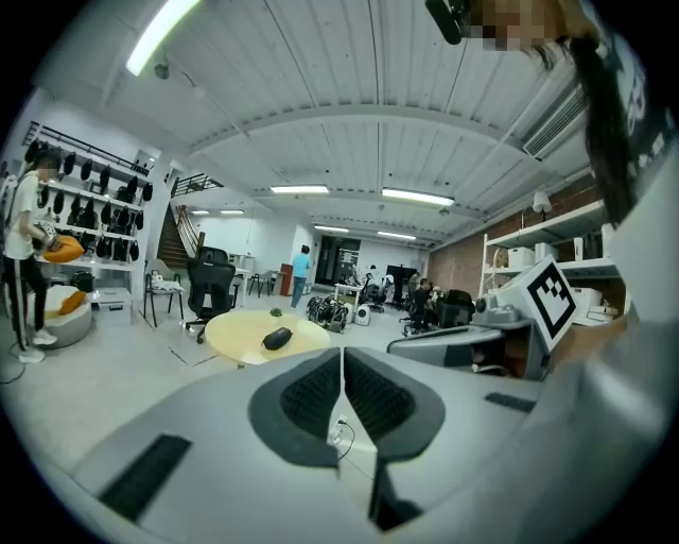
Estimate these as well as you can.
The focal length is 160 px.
The depth of the point at (378, 180) is 2.76 meters.
The camera sees the case near (277, 338) at a depth of 0.57 meters.
Of the point at (395, 175) and the point at (288, 235), the shallower in depth is the point at (395, 175).
distance from the point at (326, 302) to the case near (277, 338) is roughly 2.45 meters
Between the point at (197, 214) and the point at (343, 299), the more distant from the lens is the point at (197, 214).
Along the camera's viewing axis, the point at (326, 302) is 2.99 meters out.
The distance between the camera and the point at (251, 137) comes out to 1.90 meters.
The point at (395, 175) lies at a distance from the point at (378, 180) of about 0.36 meters.
